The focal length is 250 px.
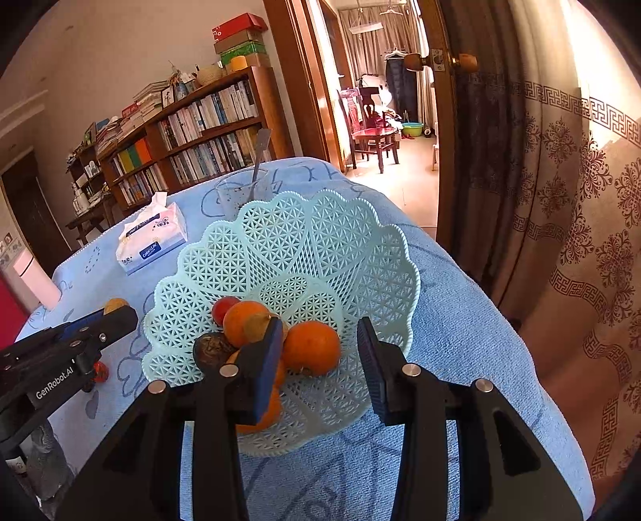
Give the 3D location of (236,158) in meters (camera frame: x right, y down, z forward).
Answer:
(-0.447, -0.576, 1.224)

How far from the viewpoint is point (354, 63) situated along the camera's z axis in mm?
3586

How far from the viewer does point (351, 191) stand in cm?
32.9

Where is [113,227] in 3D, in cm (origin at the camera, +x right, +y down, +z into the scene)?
(-48.1, -8.3, 43.0)

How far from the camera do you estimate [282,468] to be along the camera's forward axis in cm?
11.5

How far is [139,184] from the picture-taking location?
4.882ft

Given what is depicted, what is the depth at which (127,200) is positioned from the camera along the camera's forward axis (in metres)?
1.619

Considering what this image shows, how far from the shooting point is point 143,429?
0.047 metres

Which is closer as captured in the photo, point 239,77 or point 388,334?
point 388,334

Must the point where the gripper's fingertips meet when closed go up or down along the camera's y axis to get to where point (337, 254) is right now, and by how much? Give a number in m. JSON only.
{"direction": "up", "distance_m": 0.043}

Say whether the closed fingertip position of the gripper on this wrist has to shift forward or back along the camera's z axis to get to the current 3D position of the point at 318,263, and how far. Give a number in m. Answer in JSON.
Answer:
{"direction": "forward", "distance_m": 0.097}

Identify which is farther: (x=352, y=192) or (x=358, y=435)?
(x=352, y=192)

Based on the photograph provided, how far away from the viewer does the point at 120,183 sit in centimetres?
151.9

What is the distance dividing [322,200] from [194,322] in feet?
0.532

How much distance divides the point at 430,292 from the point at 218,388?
6.06 inches

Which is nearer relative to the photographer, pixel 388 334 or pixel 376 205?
pixel 388 334

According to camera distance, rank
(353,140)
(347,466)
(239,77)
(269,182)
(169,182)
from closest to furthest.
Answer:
(347,466)
(269,182)
(239,77)
(169,182)
(353,140)

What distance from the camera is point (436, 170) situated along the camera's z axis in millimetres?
2301

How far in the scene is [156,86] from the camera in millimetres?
932

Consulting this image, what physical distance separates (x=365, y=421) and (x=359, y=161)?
3.018m

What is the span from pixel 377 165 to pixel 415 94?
7.306 feet

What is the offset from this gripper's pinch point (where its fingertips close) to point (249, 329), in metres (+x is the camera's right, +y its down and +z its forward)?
(-0.046, 0.007, 0.024)

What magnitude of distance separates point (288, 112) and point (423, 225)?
3.786 ft

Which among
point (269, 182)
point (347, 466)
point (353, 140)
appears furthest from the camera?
point (353, 140)

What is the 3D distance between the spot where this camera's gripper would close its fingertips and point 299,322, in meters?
0.070

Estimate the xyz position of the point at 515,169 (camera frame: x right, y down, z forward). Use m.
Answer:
(0.687, -0.321, 0.600)

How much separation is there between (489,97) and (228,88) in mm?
1157
